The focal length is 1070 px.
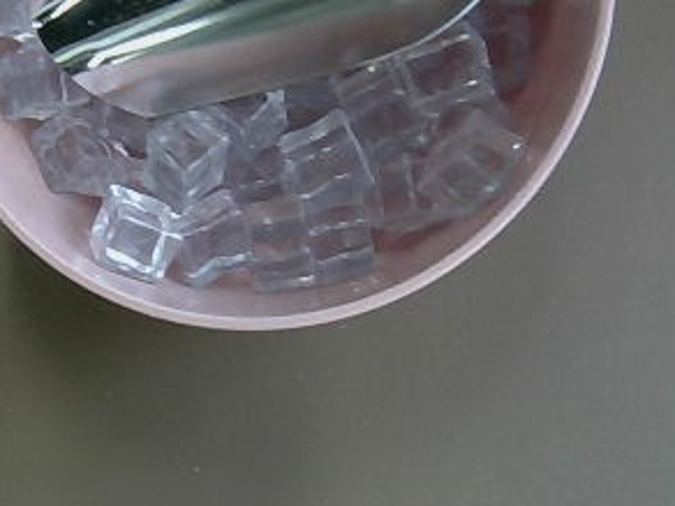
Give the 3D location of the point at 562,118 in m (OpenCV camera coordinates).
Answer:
(0.063, -0.037, 0.318)

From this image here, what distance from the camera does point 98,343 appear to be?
0.397 meters

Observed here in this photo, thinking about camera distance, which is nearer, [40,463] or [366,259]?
[366,259]

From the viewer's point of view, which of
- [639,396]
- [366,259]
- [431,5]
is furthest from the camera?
[639,396]

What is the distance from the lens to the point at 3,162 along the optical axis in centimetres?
32.6

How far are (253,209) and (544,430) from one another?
0.435 ft

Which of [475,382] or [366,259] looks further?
[475,382]

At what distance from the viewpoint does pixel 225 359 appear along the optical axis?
1.293 feet

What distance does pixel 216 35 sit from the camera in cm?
32.4

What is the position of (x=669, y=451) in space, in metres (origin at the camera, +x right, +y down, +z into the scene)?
(0.116, 0.070, 0.384)

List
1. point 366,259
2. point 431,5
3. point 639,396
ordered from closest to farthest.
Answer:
point 431,5 → point 366,259 → point 639,396

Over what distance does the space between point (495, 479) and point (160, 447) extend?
0.403 ft

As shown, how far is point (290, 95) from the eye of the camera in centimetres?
35.0

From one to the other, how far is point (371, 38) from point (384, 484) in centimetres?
16.0

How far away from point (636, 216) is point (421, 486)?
0.401 feet

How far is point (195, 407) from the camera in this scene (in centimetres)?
39.2

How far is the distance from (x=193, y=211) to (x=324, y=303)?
0.065m

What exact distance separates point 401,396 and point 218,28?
0.148m

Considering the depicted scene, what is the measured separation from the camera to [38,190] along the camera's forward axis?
0.338m

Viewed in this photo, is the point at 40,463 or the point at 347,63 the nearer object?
the point at 347,63

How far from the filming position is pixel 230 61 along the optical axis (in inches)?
12.95

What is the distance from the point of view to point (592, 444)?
1.264 feet

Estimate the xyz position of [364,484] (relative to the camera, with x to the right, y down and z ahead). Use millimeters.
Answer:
(10, 84, 386)
